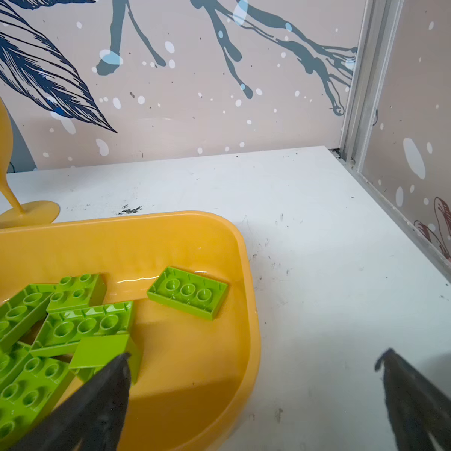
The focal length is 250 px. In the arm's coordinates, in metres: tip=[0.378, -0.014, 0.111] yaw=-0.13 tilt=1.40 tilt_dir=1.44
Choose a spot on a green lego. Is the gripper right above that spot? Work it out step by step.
Green lego: pixel (182, 290)
Spot straight below the gripper: (255, 405)
Gap right in the picture ≈ -0.063 m
Gap up in the picture ≈ 0.100 m
Picture right, in the arm's axes = (cos(yaw), sin(yaw)) = (cos(-0.13), sin(-0.13)) = (0.992, -0.130)
Picture up, in the arm's axes = (-sin(yaw), cos(yaw)) = (0.130, 0.992)
Move = gap right × picture right + gap up × picture up = -0.063 × (0.992, -0.130) + 0.100 × (0.130, 0.992) = (-0.049, 0.107) m
Goal = tip + move = (0.378, -0.014) + (-0.049, 0.107) = (0.329, 0.093) m
Distance to move = √((-0.049)² + 0.107²) = 0.118 m
Lined up (within 0.02 m)? 0.118 ≥ 0.02, so no
